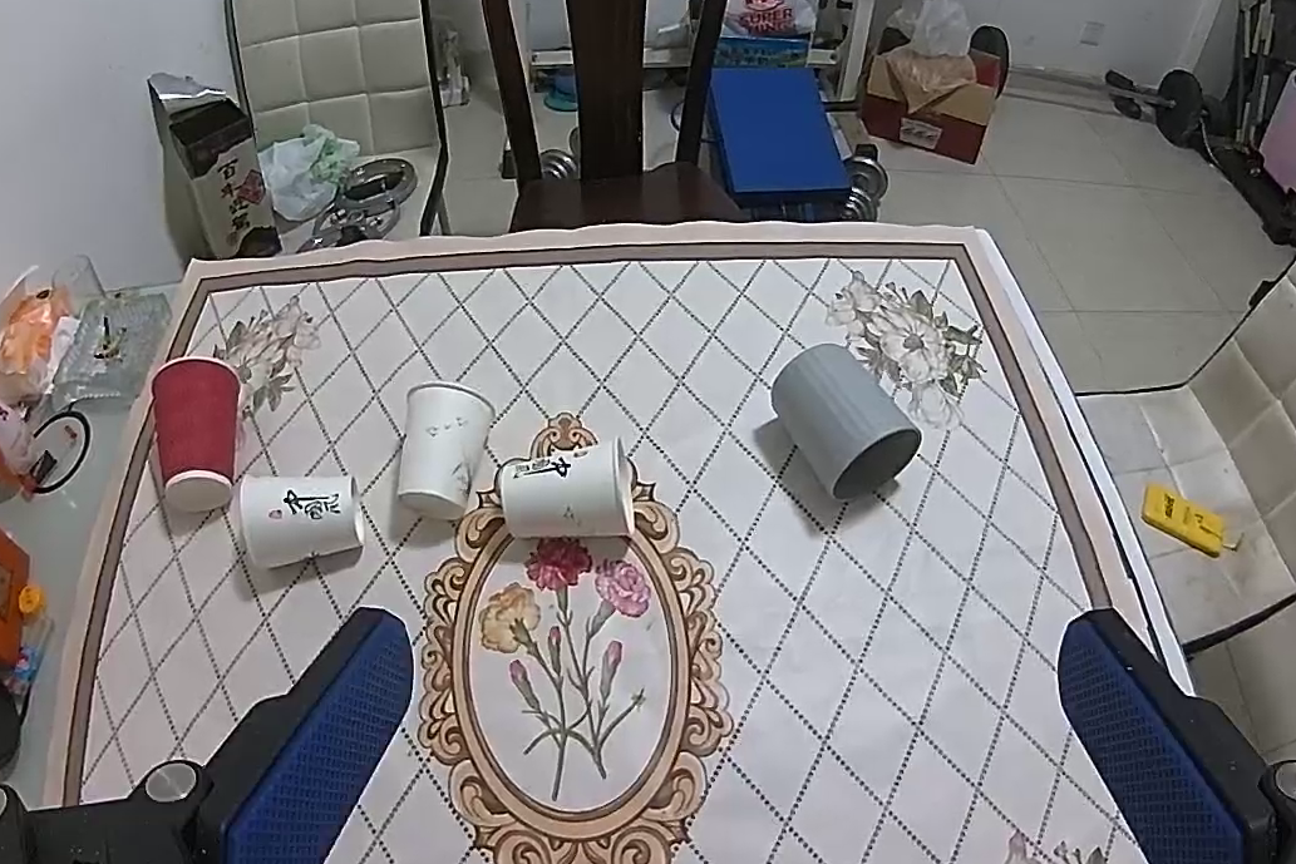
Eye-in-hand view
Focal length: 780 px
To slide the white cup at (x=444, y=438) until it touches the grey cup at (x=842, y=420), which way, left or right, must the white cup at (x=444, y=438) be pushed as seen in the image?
right
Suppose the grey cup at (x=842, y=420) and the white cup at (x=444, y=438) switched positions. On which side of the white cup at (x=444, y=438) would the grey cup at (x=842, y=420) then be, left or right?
left
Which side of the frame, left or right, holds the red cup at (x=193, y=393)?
left
